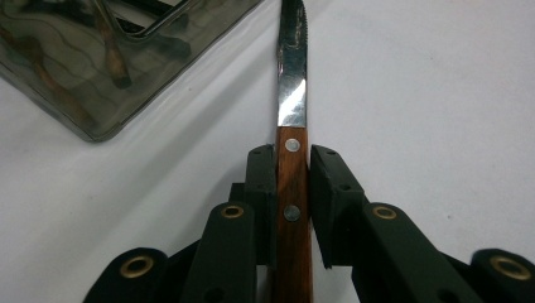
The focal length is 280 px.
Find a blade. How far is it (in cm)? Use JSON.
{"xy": [292, 34], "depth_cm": 14.2}
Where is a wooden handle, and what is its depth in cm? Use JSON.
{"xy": [292, 277], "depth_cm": 7.6}
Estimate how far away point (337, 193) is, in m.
0.072
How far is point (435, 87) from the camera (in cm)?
13.7
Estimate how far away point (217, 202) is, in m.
0.111
